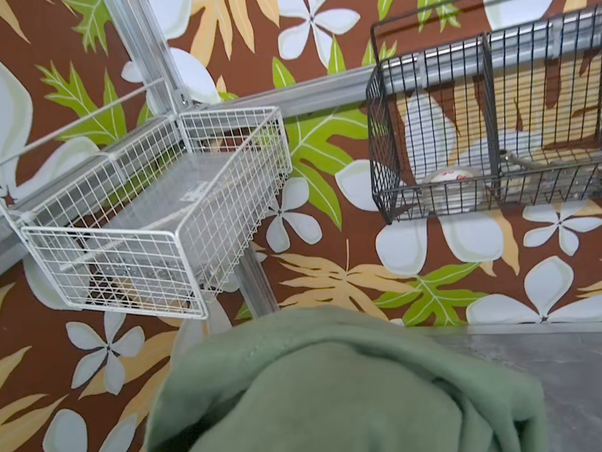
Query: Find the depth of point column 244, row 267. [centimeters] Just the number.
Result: 66.5
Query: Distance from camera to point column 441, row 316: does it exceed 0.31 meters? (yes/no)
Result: yes
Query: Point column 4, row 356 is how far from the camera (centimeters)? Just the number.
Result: 33.6
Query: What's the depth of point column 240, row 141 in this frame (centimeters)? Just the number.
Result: 53.6
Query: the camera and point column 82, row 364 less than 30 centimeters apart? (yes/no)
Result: no
